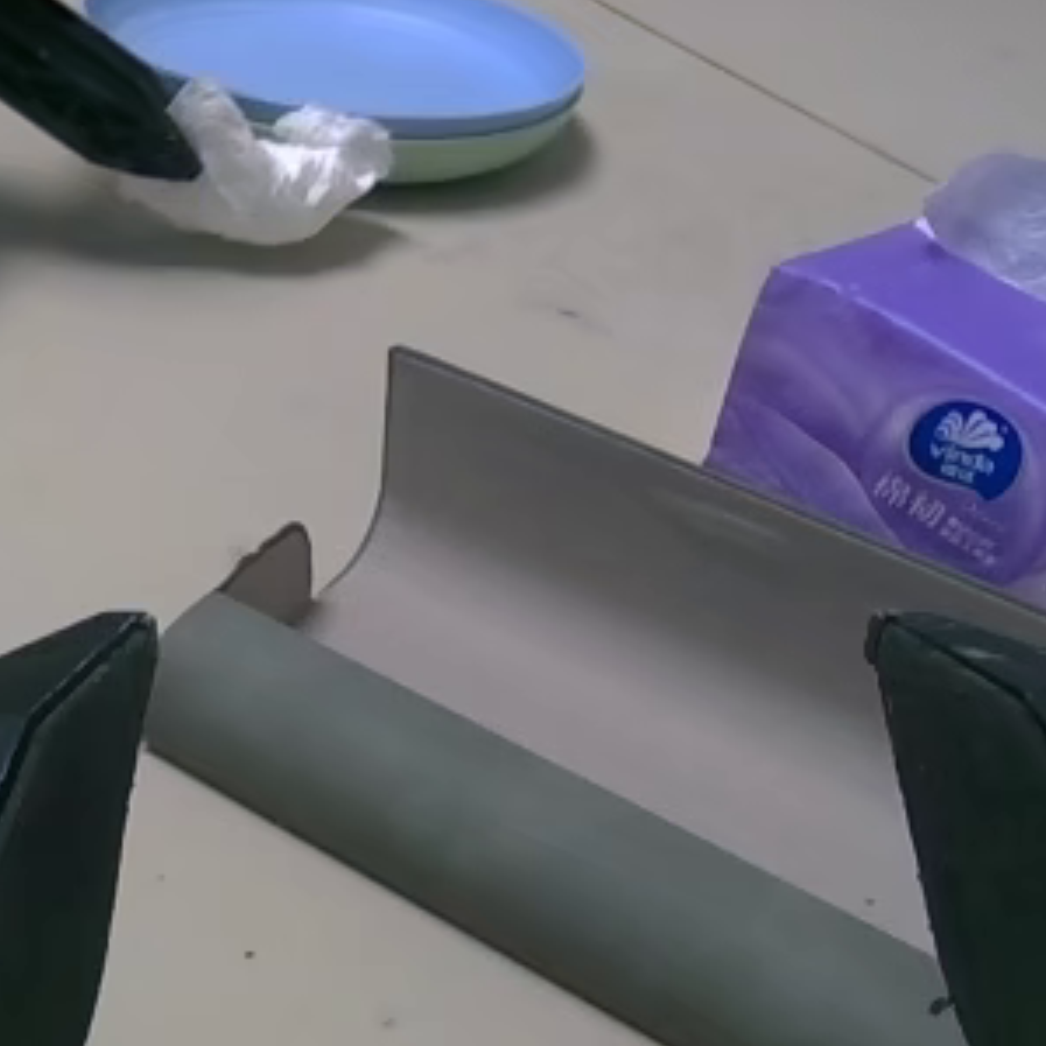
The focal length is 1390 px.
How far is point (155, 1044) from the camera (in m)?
0.21
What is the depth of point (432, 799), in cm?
22.9
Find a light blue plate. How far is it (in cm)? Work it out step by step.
Pixel: (432, 57)
Endpoints: (90, 8), (582, 81)
Span in pixels = sqrt((582 - 90)^2 + (81 - 8)^2) = 497 px
Actual span ≈ 19.4 cm
Depth = focal length * actual span / span in pixels = 1390 * 19.4 / 497 = 54.3 cm
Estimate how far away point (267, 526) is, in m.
0.33
